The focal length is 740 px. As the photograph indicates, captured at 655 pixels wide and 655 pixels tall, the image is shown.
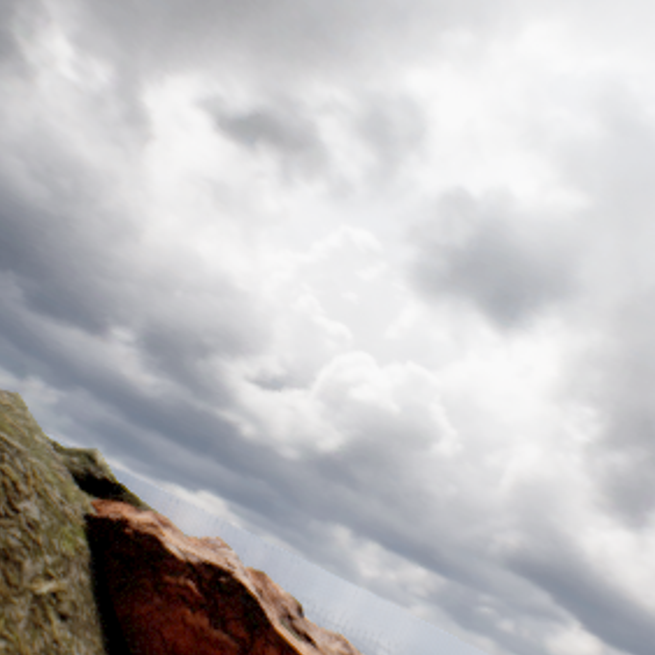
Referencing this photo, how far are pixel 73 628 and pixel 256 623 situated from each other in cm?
1059

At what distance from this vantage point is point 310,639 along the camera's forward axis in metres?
60.5

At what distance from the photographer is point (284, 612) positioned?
5987 centimetres

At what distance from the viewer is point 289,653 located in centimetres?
4205

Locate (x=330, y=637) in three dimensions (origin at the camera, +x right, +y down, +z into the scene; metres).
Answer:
(0.36, 26.91, 63.91)

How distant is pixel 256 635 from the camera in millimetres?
42406

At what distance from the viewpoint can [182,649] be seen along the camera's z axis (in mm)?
41137

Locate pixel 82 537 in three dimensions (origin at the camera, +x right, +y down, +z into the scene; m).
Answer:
(-13.88, 12.04, 42.63)

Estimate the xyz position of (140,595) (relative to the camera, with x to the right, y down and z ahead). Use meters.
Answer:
(-10.53, 15.27, 42.29)

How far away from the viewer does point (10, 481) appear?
128 ft

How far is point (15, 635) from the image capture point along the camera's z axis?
32.8m

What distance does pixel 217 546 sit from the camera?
56422 millimetres

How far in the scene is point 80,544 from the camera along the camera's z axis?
4194cm
